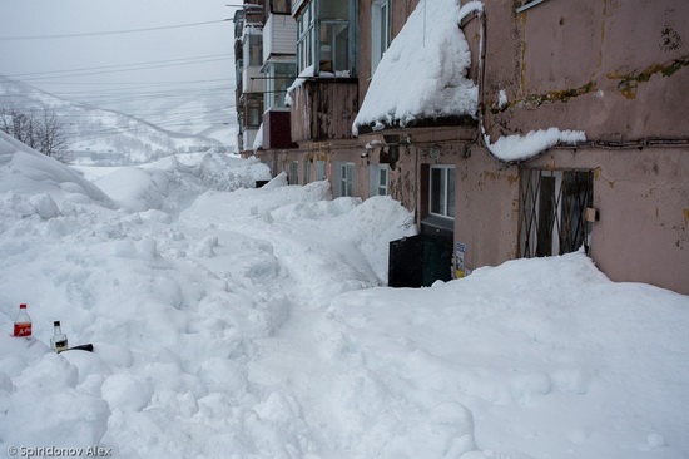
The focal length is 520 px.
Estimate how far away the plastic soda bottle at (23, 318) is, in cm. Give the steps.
Edge pixels: (22, 303), (22, 337)
Actual size ≈ 24.7 cm
Apparent size = 337 − 303 = 34 px
Depth = focal length × actual size ÷ apparent size = 520 × 24.7 ÷ 34 = 377.8 cm
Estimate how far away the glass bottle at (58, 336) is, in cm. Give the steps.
Edge pixels: (59, 320), (58, 352)
Actual size ≈ 25.2 cm
Apparent size = √((59 − 58)² + (352 − 320)²) = 32 px
Depth = focal length × actual size ÷ apparent size = 520 × 25.2 ÷ 32 = 409.5 cm
